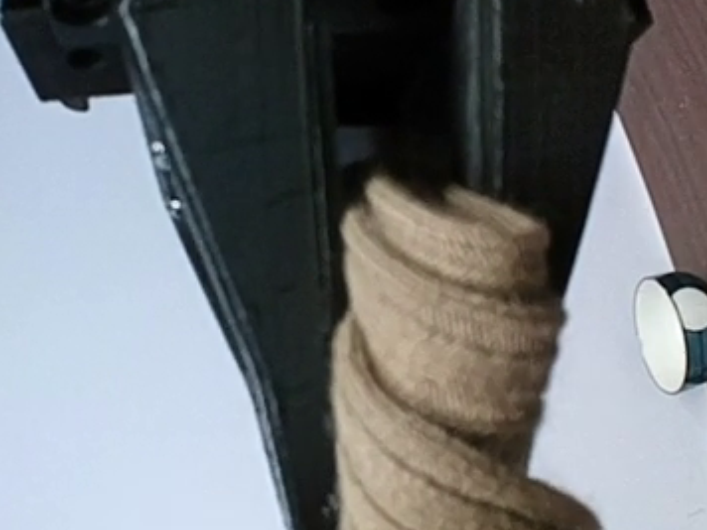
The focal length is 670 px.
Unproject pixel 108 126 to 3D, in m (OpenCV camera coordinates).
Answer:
(-0.319, -0.181, 0.820)

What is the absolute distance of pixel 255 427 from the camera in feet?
2.289

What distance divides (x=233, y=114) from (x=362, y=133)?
0.043 metres

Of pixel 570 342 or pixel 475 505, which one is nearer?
pixel 475 505

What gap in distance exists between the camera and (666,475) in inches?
24.41

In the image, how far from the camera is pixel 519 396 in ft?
0.224

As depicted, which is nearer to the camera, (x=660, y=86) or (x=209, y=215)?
(x=209, y=215)

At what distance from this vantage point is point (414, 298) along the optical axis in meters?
0.069

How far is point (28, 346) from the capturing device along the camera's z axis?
2.462 ft

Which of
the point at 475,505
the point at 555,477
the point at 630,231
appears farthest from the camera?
the point at 630,231

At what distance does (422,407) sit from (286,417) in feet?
0.074

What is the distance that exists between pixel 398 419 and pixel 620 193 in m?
0.707

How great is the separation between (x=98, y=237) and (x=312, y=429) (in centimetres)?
75.9

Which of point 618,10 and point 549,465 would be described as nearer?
point 618,10

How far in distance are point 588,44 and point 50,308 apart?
0.796 meters

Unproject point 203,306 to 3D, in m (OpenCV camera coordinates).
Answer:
(-0.169, 0.047, 0.740)

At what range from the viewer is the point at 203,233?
0.078 metres

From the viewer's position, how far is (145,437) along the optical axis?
706 millimetres

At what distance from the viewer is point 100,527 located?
0.684 meters

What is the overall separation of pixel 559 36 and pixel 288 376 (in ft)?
0.174

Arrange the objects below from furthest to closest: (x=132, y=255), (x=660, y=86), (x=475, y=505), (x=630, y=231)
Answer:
(x=132, y=255)
(x=630, y=231)
(x=660, y=86)
(x=475, y=505)

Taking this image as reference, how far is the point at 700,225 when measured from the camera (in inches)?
22.58

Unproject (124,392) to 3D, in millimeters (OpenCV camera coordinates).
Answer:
(-261, 145, 722)
